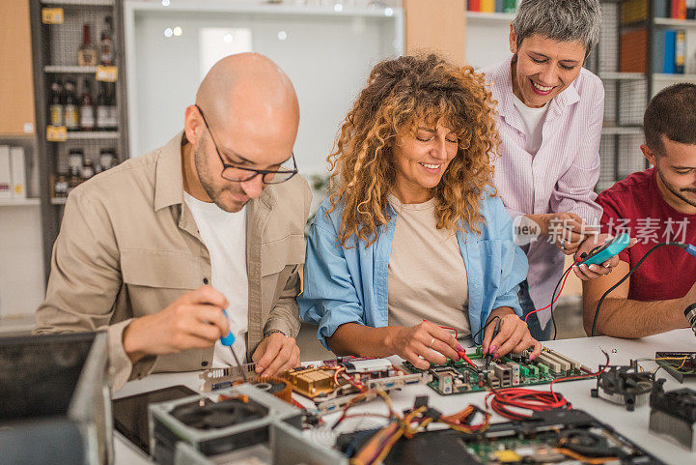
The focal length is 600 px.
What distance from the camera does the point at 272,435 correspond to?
92 cm

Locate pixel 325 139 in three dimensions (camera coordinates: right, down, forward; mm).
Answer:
(-160, -668, 4340)

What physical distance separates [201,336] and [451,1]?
370cm

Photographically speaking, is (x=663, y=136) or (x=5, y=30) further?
(x=5, y=30)

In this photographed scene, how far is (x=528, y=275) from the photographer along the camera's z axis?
2327 millimetres

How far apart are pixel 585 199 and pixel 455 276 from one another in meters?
0.76

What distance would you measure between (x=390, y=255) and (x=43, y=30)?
3.18m

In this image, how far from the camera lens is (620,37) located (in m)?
4.72

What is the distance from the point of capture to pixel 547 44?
197 cm

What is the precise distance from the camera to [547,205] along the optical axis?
2.37 meters

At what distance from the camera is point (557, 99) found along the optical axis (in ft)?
7.42

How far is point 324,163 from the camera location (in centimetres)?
430

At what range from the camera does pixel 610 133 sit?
4710mm

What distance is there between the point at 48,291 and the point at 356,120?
99 centimetres

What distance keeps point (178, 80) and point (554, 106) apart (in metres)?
2.68

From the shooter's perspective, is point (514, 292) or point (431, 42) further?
point (431, 42)

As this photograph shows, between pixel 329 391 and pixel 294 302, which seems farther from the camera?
pixel 294 302

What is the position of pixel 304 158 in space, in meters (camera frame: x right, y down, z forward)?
(-0.31, -0.53, 4.31)

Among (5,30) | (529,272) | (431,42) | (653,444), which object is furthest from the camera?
(431,42)

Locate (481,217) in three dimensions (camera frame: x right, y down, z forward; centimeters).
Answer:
(41, -4, 188)

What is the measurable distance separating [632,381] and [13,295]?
4088 mm

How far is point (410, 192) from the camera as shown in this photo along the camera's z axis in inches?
73.7

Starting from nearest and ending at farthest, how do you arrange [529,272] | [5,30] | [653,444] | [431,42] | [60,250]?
[653,444] < [60,250] < [529,272] < [5,30] < [431,42]
